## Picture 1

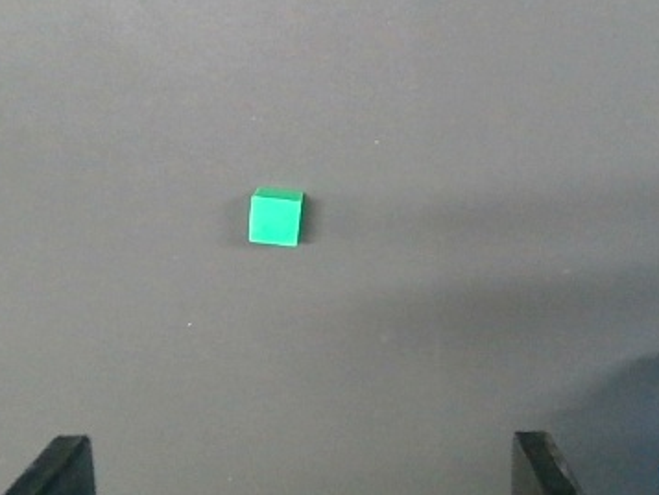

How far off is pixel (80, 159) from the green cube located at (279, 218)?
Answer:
approximately 164mm
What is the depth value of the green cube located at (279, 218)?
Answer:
approximately 544mm
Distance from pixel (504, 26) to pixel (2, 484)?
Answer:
approximately 565mm
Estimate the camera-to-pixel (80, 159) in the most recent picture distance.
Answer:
approximately 559mm
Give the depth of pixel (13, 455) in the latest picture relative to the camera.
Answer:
approximately 626mm
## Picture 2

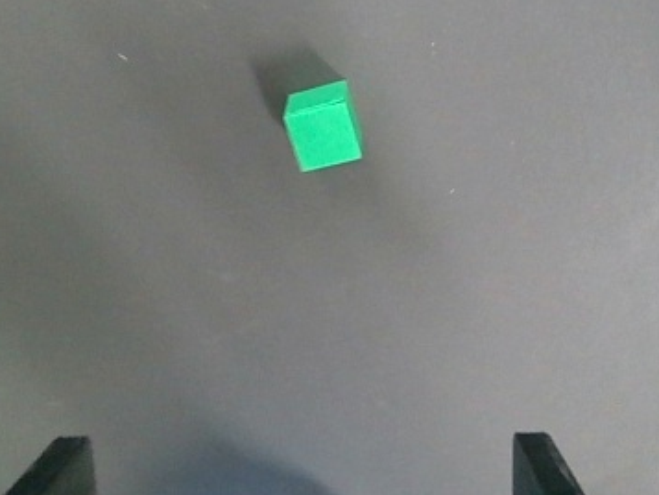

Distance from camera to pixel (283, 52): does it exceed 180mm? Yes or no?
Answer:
yes
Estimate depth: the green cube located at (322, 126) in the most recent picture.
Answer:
approximately 396mm
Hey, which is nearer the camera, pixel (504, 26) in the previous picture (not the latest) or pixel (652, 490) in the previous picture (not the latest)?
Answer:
pixel (504, 26) in the previous picture (not the latest)
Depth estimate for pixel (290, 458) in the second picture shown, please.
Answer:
approximately 577mm
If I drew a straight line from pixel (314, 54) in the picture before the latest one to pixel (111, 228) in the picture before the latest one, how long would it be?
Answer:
approximately 211mm
